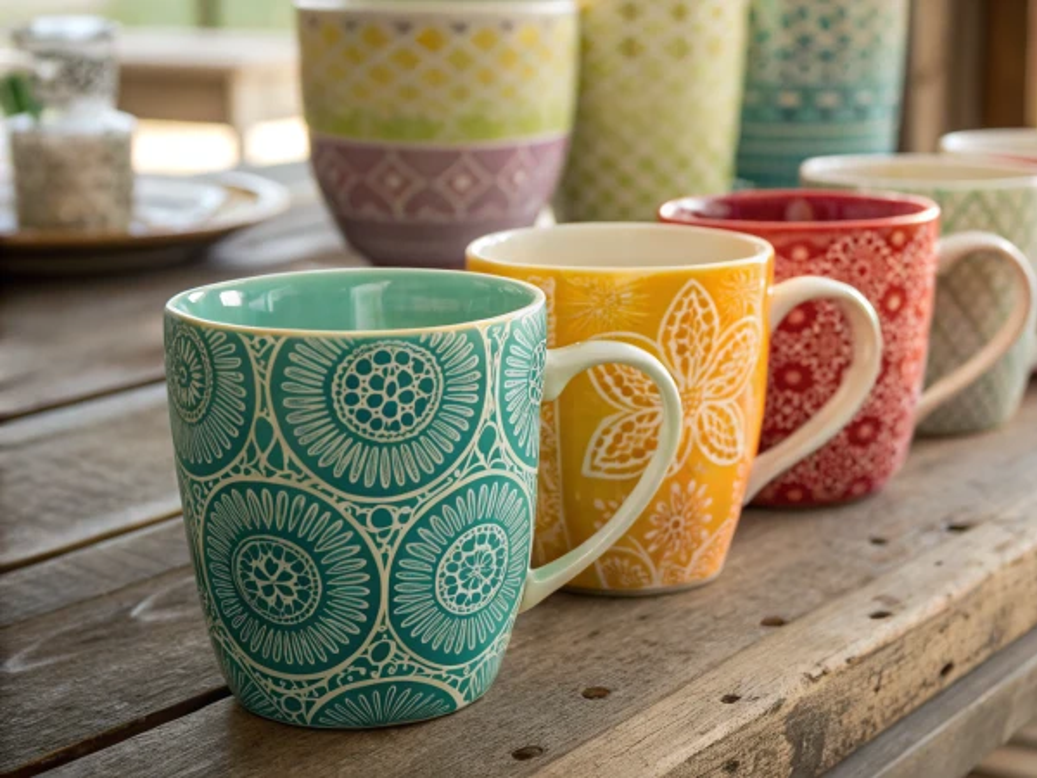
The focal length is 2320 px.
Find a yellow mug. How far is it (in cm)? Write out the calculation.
Pixel: (709, 372)
Edges: (661, 590), (671, 227)
Span in pixels = sqrt((671 - 661)^2 + (590 - 227)^2) = 363 px
Real span: about 11.2 cm
Depth = focal length * real span / span in pixels = 2320 * 11.2 / 363 = 71.6 cm
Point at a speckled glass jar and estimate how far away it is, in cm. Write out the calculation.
Pixel: (73, 172)
Edges: (14, 163), (133, 182)
Span in pixels = sqrt((133 - 14)^2 + (182 - 163)^2) = 121 px
Real span: about 5.7 cm
Depth = focal length * real span / span in pixels = 2320 * 5.7 / 121 = 109.3 cm
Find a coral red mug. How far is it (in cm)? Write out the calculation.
Pixel: (821, 334)
Edges: (846, 192), (870, 490)
Span in pixels = sqrt((870 - 846)^2 + (490 - 192)^2) = 299 px
Real span: about 10.3 cm
Depth = focal length * real span / span in pixels = 2320 * 10.3 / 299 = 79.9 cm
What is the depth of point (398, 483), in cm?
61.0
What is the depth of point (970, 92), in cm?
148.9
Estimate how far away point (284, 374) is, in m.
0.60
